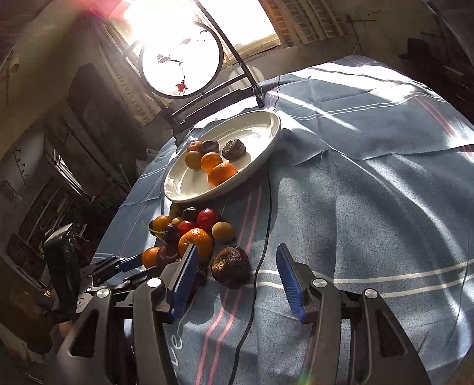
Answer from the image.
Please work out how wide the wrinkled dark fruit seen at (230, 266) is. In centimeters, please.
approximately 4.1 cm
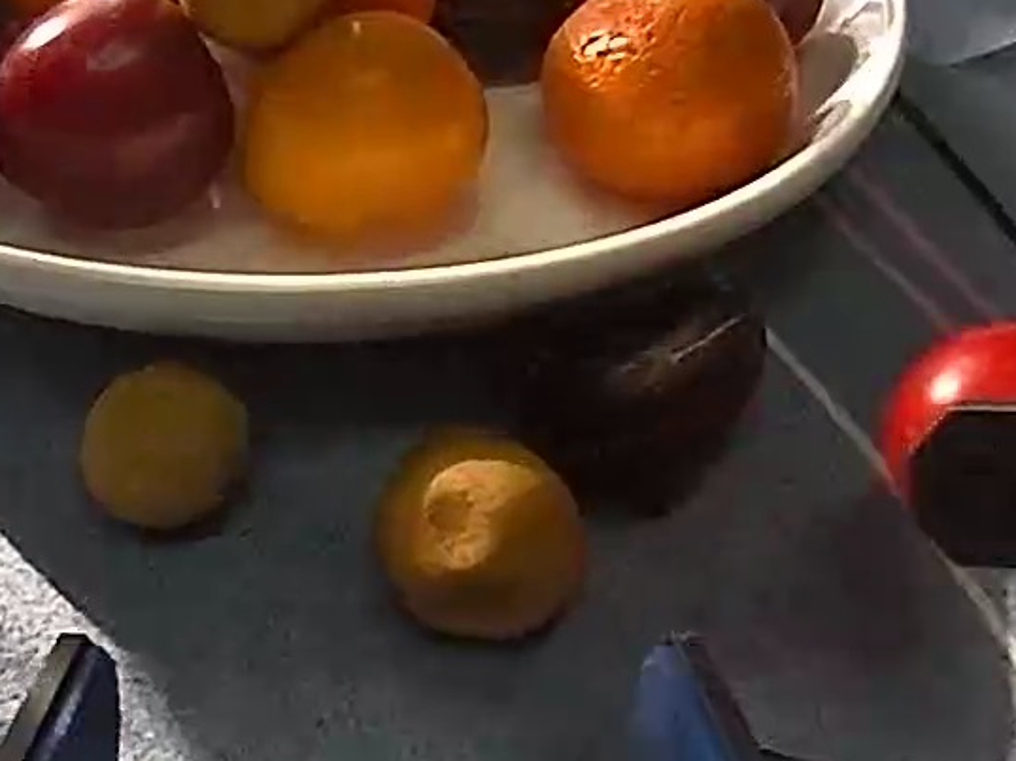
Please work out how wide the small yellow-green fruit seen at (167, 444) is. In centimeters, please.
approximately 2.3 cm
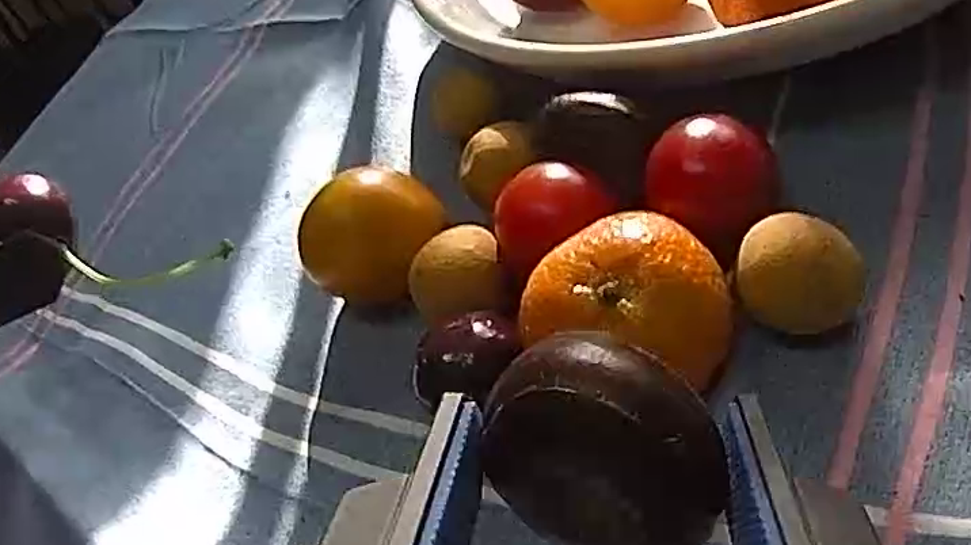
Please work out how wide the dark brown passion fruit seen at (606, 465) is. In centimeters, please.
approximately 3.8 cm
